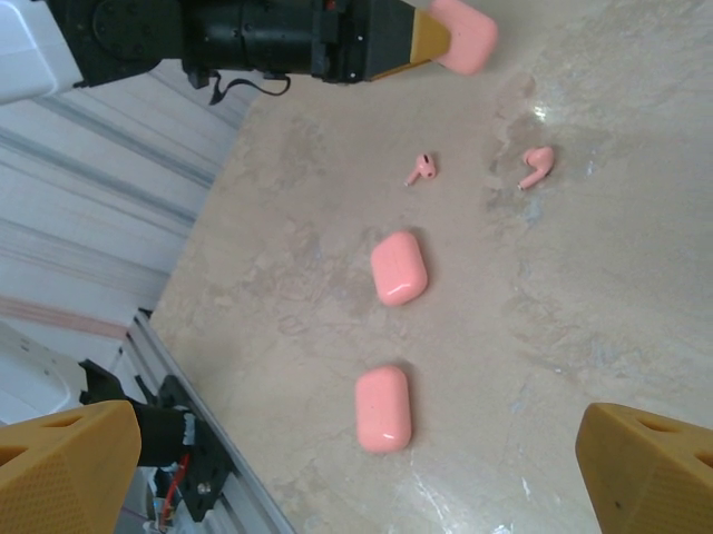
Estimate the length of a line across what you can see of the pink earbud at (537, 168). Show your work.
Actual size: about 2.5 cm
Edges: (534, 184), (541, 148)
Size in pixels = sqrt((541 - 534)^2 + (184 - 148)^2) = 37 px
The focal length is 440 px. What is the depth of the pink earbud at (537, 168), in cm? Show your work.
Depth = focal length * actual size / size in pixels = 440 * 2.5 / 37 = 29.7 cm
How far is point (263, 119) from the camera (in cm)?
65.7
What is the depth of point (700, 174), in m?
0.241
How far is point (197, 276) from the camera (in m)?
0.632
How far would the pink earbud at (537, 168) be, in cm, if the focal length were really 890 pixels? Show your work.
Depth = focal length * actual size / size in pixels = 890 * 2.5 / 37 = 60.1 cm
